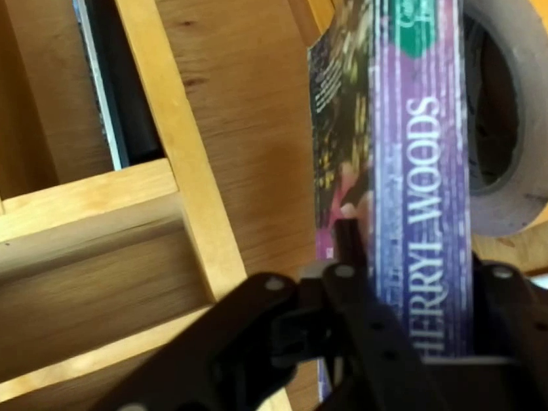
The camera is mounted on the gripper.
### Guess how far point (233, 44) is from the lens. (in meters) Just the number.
0.397

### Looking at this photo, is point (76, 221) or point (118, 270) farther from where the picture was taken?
point (118, 270)

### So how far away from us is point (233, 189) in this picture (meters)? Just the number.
0.377

